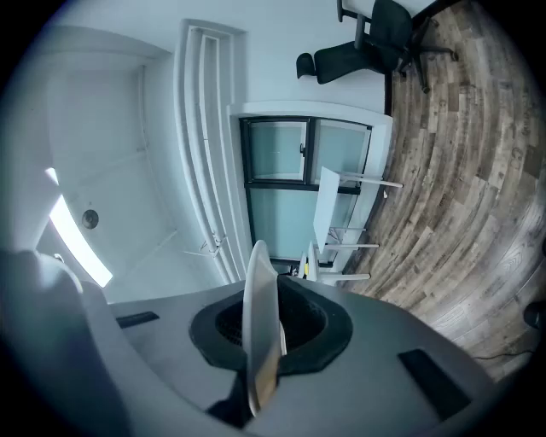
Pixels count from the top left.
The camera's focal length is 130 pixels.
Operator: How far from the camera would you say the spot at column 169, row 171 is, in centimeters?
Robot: Around 152 centimeters.
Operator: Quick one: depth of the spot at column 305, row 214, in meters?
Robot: It's 2.04 meters away.
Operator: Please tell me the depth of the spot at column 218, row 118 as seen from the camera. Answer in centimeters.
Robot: Depth: 119 centimeters.
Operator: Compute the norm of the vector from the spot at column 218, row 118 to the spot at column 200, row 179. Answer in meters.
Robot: I get 0.73 meters.
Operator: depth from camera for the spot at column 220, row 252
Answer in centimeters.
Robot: Close to 177 centimeters.
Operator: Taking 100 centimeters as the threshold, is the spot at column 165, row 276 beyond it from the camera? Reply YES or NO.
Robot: YES
